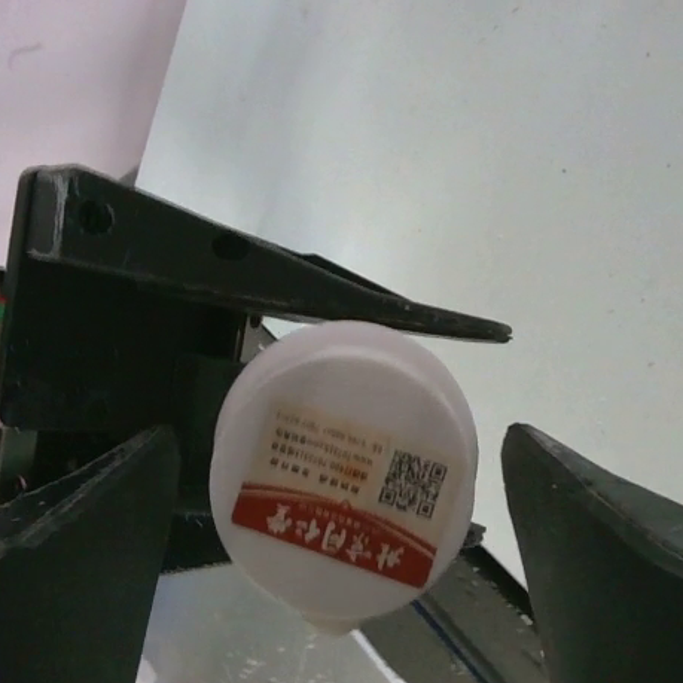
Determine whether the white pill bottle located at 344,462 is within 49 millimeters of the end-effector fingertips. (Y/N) Y.
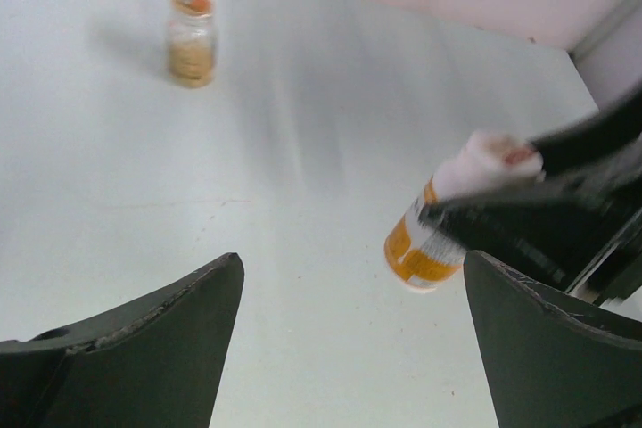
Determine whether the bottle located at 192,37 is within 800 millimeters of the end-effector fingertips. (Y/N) Y.
